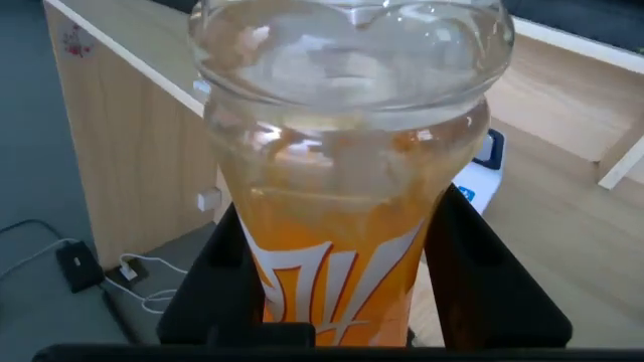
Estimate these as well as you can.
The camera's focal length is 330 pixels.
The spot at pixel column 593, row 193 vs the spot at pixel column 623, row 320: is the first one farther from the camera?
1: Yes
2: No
1
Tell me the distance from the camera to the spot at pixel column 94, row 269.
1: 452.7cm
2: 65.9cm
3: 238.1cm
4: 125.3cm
4
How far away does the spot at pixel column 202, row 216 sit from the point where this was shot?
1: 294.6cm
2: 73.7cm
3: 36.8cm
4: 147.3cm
4
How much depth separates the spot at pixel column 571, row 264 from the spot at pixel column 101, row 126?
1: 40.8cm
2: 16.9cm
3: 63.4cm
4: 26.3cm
3
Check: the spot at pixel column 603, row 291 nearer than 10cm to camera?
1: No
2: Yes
1
